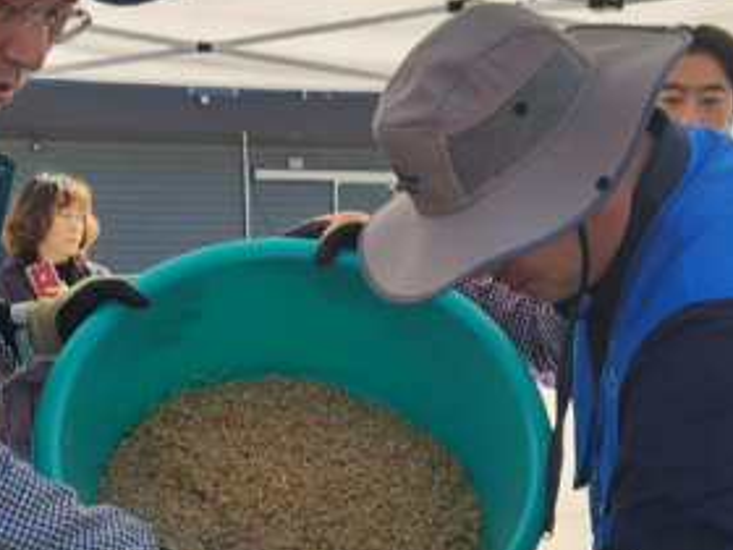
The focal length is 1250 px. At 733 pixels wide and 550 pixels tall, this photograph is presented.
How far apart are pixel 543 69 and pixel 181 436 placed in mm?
863

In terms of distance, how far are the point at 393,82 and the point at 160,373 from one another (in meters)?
0.76

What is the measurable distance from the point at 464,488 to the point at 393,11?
313 centimetres

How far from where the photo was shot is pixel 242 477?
1712 millimetres

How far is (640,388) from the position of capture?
40.5 inches

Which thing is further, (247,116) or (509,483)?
(247,116)

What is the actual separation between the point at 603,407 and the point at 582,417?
0.10 meters

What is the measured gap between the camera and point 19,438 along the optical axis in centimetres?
329

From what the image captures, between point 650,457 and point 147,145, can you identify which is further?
point 147,145

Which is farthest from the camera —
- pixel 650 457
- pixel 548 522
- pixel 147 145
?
pixel 147 145

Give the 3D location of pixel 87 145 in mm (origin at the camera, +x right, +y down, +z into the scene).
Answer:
(-2620, -1208, 11868)

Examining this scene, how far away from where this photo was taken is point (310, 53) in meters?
5.36

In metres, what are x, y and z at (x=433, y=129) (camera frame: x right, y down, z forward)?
(0.06, -0.13, 1.12)

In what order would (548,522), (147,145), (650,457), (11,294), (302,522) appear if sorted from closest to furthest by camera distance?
(650,457)
(548,522)
(302,522)
(11,294)
(147,145)

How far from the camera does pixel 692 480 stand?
96cm

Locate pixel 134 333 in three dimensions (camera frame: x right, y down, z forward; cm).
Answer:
(-32, 8, 172)

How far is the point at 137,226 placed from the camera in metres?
11.9

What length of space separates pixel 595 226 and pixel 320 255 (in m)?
0.59

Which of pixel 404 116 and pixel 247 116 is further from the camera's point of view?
pixel 247 116

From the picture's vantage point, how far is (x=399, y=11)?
4.60m

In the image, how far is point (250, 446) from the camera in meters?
1.75

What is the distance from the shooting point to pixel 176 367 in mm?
1822

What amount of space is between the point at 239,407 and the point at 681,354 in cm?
92
